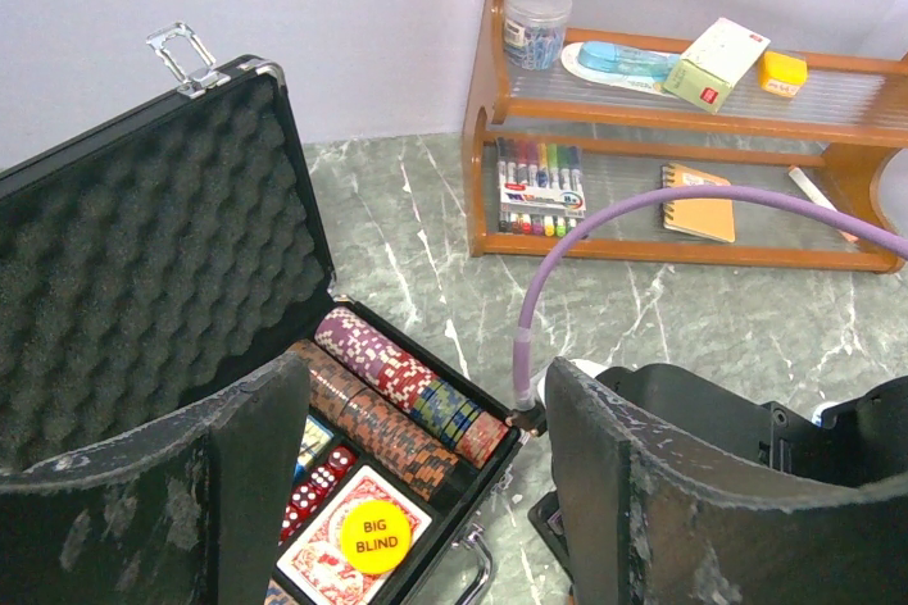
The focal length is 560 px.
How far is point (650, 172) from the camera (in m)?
0.678
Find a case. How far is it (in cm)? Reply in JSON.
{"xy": [119, 274], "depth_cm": 33.3}
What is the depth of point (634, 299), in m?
0.575
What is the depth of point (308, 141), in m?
0.656
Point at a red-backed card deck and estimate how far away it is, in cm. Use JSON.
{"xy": [312, 563], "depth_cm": 37.5}
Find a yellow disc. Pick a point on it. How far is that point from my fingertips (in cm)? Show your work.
Where the fingertips would meet: pixel (426, 365), depth ≈ 14.9 cm
Yellow disc: pixel (376, 531), depth ≈ 38.4 cm
Forward = object depth - fingertip depth = 38.4 - 14.9 = 23.5 cm
Right of the fingertips ≈ -4.4 cm
Down from the fingertips ≈ 14.3 cm
Total distance = √(forward² + right² + down²) = √(23.5² + (-4.4)² + 14.3²) = 27.9 cm
